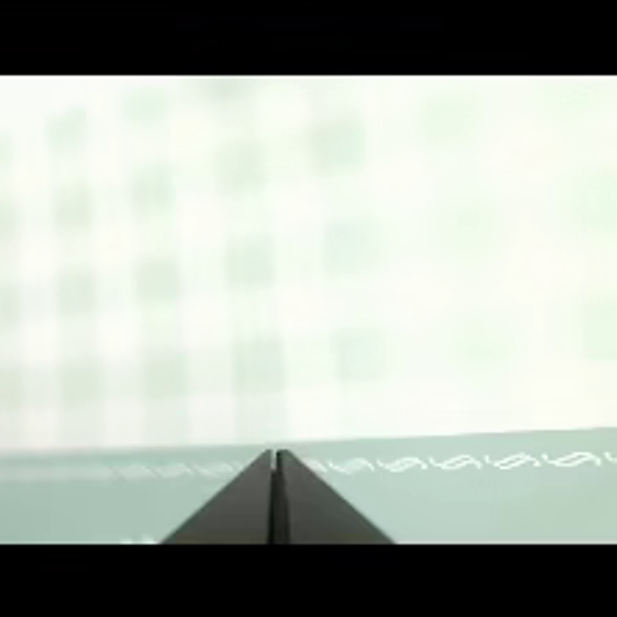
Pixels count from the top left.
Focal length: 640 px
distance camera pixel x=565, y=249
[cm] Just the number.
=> 42.2
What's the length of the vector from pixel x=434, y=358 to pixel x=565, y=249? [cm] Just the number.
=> 10.7
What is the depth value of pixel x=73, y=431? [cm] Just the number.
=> 51.8
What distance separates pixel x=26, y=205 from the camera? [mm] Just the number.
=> 553
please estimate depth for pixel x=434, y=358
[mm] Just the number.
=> 438
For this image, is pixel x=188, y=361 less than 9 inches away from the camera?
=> no
